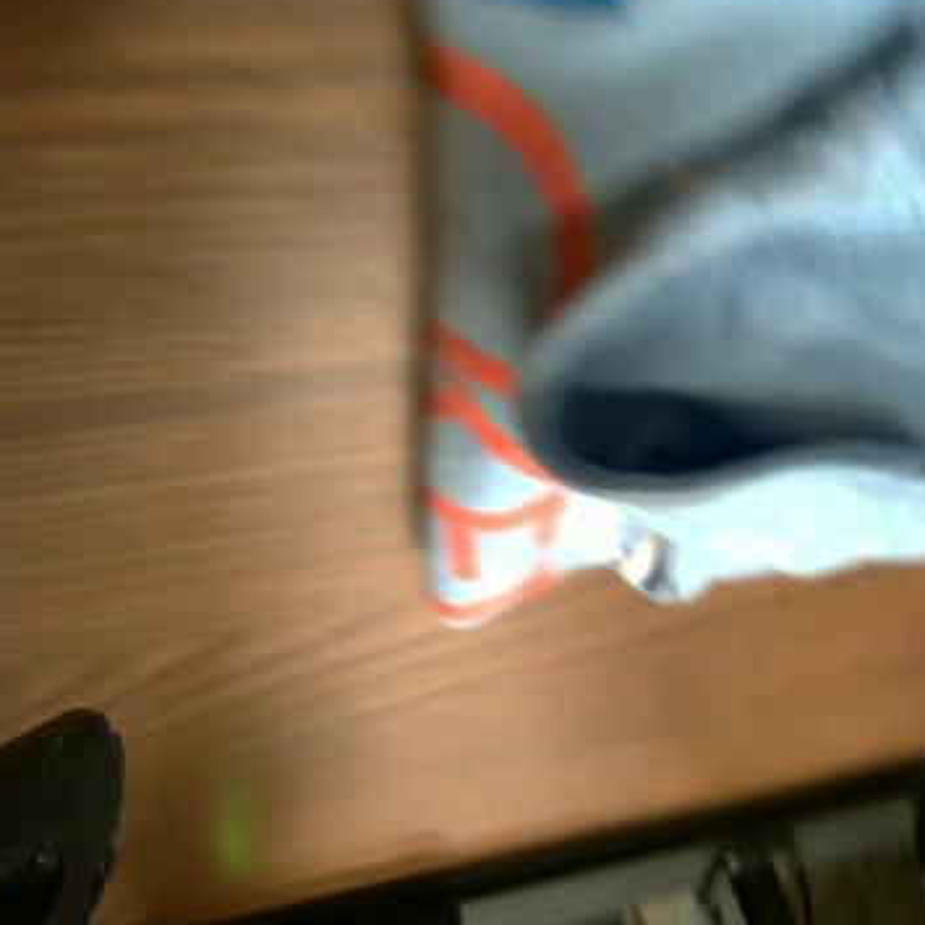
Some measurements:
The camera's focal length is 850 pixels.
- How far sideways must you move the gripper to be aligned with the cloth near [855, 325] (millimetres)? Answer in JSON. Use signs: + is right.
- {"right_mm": 63}
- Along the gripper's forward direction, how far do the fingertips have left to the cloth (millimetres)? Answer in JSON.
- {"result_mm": 85}
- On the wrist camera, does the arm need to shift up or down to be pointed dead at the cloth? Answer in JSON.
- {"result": "up"}
